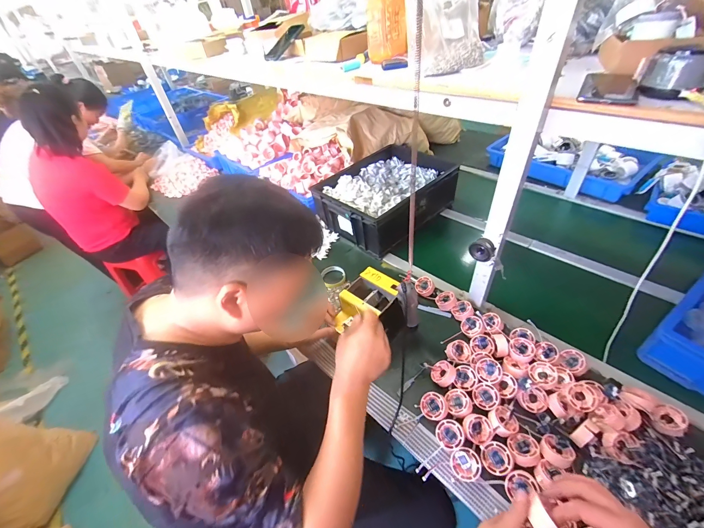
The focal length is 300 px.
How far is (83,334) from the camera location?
1.812m

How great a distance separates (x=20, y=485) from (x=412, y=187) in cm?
179.8

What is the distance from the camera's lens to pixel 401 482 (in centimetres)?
82.5

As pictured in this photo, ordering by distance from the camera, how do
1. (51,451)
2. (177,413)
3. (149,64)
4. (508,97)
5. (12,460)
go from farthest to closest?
(149,64), (51,451), (12,460), (508,97), (177,413)

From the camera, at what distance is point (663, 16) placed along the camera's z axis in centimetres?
52.5

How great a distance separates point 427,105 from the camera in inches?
25.79

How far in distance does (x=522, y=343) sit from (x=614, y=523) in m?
0.435

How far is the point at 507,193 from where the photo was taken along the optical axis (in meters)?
0.614

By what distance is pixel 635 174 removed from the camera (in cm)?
119.1

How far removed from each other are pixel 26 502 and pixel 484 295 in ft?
5.784

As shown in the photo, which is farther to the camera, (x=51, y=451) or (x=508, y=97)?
(x=51, y=451)

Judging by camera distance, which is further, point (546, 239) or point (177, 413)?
point (546, 239)

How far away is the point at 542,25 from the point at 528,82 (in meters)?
0.071

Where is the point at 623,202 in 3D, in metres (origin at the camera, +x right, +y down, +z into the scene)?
(1.037, -0.236, 1.162)

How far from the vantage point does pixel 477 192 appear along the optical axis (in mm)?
1391

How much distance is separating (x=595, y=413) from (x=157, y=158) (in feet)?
7.089

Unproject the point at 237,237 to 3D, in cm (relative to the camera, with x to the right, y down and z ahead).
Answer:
(-14.5, -3.3, 38.4)

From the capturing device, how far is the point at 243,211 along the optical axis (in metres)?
0.383

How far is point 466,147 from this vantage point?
66.15 inches

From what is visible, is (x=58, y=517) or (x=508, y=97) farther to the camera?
(x=58, y=517)

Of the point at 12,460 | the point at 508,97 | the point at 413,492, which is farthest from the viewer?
the point at 12,460

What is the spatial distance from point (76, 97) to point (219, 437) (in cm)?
208.1

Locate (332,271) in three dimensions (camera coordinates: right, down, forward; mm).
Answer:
(-66, 26, 1010)
